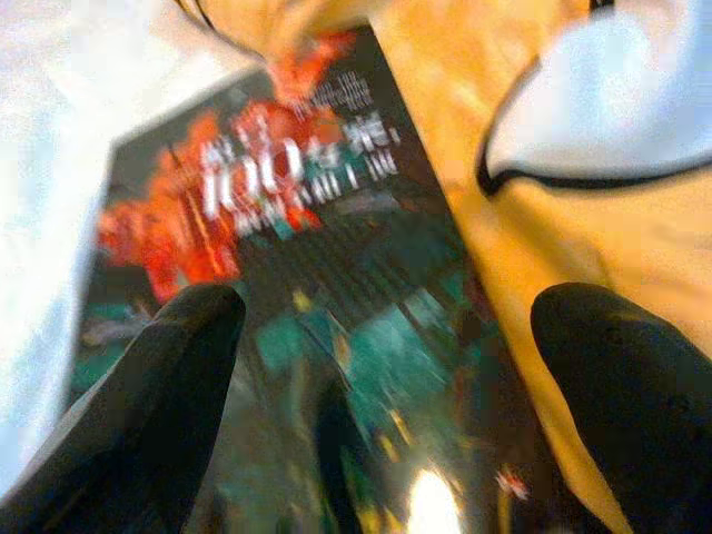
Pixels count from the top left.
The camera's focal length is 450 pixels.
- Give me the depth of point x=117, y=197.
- 19.8 centimeters
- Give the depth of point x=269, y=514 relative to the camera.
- 10.7 centimeters
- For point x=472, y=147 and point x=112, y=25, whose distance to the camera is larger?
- point x=112, y=25
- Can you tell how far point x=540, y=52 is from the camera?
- 14.3 centimeters
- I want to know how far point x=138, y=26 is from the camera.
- 33.7 centimeters
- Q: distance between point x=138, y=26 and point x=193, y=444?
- 36.5 centimeters
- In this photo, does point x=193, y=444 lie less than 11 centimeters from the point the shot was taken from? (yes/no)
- yes
